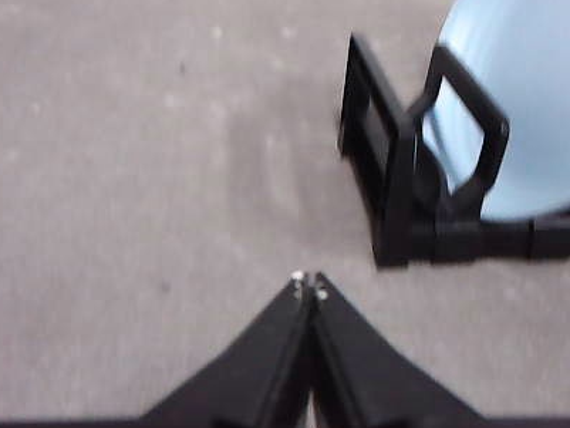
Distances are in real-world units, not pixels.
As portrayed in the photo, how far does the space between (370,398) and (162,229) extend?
266 millimetres

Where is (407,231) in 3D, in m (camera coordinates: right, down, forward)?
(0.060, 0.008, 0.316)

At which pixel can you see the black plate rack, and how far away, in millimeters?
(412, 179), 299 millimeters

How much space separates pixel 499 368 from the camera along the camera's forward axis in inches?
10.88

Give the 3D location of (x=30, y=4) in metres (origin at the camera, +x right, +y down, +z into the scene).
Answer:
(-0.234, -0.192, 0.592)

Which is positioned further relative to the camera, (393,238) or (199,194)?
(199,194)

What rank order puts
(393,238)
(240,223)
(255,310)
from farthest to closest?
(240,223) → (393,238) → (255,310)

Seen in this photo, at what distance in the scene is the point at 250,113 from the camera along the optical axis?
448mm

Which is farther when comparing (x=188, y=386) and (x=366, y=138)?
(x=366, y=138)

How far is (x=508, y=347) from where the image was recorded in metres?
0.286

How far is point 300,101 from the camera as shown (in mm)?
467

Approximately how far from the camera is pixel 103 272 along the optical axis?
311mm

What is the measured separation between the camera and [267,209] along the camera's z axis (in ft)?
1.176

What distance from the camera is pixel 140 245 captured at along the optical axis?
0.329 meters

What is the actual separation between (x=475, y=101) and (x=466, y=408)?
0.877 ft

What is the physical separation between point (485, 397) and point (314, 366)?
175mm

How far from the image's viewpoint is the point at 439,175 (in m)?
0.348

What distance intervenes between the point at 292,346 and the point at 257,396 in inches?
0.72
